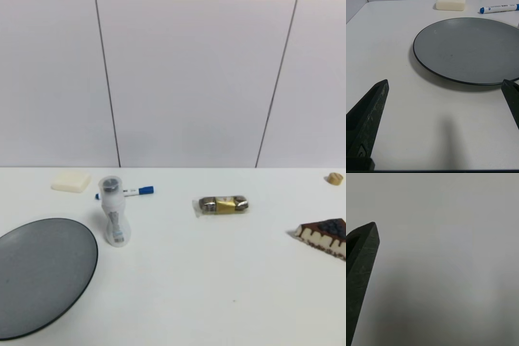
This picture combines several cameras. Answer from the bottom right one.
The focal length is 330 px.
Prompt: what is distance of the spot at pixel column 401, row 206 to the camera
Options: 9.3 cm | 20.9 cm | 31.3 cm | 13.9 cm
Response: 31.3 cm

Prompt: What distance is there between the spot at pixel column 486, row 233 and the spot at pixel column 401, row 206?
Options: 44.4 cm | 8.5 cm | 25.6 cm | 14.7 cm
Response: 8.5 cm

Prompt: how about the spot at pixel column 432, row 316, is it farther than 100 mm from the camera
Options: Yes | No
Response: Yes

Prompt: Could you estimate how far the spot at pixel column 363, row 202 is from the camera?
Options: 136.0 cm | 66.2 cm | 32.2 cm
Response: 32.2 cm

